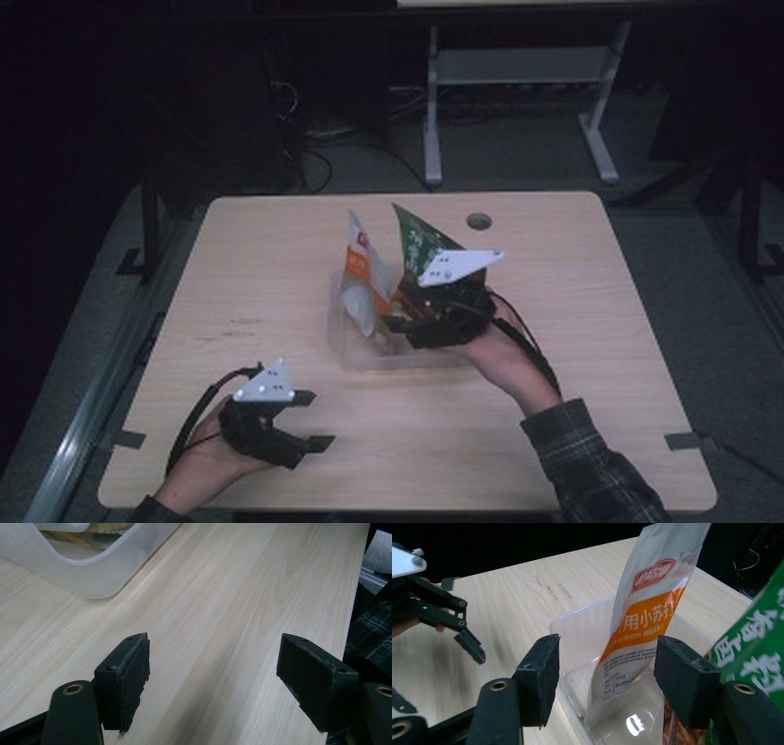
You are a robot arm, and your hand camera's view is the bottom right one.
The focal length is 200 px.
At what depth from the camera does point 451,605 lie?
0.21 m

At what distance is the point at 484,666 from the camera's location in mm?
276

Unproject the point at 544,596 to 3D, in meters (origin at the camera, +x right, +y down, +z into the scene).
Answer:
(-0.083, -0.071, 0.382)

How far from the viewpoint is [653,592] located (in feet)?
0.44

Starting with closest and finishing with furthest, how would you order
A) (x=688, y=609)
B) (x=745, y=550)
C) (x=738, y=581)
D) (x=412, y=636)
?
(x=412, y=636) → (x=688, y=609) → (x=745, y=550) → (x=738, y=581)

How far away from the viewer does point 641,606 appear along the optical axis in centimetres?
13.8

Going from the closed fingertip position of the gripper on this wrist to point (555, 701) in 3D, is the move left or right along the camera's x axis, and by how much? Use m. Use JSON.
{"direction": "left", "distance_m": 0.048}

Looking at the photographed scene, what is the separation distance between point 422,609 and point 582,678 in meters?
0.19

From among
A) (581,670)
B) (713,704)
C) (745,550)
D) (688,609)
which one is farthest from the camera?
(745,550)

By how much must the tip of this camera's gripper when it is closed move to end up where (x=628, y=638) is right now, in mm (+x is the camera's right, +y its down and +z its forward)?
(22, -3, 35)

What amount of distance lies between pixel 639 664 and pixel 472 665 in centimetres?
22.9

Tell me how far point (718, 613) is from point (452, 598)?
1.337ft

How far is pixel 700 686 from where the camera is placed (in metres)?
0.07

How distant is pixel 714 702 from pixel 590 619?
0.599ft

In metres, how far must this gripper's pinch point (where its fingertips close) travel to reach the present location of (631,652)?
0.05

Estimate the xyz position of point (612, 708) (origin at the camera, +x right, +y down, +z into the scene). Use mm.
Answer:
(27, 82, 220)

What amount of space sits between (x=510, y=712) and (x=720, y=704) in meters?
0.07

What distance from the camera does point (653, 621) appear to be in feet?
0.49

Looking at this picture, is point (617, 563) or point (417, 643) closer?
point (417, 643)

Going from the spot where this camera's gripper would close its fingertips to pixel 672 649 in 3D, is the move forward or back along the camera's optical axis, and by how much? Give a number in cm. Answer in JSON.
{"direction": "back", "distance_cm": 2.9}

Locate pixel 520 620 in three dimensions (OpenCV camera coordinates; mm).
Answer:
(-113, -22, 337)

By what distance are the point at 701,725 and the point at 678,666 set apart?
22mm

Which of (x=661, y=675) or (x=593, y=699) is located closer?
(x=661, y=675)

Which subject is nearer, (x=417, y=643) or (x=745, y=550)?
(x=417, y=643)

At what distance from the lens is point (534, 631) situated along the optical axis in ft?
1.06

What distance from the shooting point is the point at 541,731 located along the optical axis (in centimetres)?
22.3

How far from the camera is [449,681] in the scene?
0.26 meters
